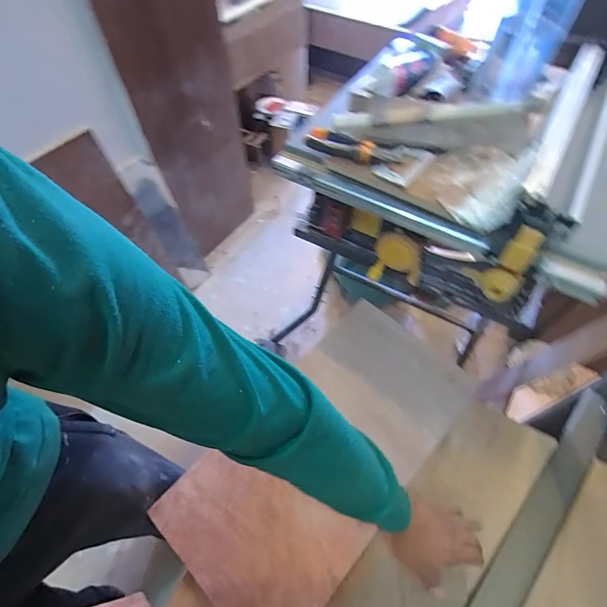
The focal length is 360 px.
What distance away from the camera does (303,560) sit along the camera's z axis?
577mm

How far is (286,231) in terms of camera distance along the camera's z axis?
177.6cm

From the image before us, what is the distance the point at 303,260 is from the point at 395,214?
100.2cm

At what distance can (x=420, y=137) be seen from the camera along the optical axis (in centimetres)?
66.0

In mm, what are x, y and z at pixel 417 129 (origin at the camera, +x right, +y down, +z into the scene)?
(207, -315, 658)

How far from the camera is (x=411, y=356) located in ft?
2.592

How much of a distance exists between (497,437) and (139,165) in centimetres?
122.5

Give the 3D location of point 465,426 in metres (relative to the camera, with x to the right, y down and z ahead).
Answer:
(0.321, 0.245, 0.705)

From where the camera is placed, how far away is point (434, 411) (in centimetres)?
73.3

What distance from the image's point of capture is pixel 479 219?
568mm

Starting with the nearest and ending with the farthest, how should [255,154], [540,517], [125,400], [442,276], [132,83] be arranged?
[125,400] < [540,517] < [442,276] < [132,83] < [255,154]

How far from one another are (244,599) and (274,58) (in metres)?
1.516

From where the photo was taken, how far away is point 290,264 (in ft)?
5.430

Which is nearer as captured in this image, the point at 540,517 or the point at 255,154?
the point at 540,517

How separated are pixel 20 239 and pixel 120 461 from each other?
538mm

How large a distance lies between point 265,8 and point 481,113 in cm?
95.4

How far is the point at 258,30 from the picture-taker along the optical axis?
124.9cm

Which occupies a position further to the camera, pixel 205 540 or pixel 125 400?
pixel 205 540

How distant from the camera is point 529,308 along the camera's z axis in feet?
2.564

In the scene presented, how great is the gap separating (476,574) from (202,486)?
18.33 inches

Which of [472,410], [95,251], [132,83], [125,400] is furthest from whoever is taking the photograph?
[132,83]

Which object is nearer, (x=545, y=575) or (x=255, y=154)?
(x=545, y=575)

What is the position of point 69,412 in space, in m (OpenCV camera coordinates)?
(-0.340, 0.160, 0.528)
